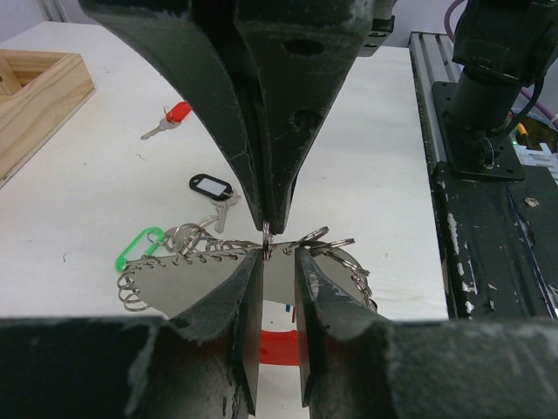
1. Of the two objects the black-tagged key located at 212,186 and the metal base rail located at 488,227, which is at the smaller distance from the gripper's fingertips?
black-tagged key
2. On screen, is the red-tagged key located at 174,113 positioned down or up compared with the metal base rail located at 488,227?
up
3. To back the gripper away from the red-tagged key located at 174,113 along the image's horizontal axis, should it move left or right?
right
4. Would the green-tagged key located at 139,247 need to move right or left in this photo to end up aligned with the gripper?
right
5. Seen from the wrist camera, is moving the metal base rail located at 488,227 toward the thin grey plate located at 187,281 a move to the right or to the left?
left
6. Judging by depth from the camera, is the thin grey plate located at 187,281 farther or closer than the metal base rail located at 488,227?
closer
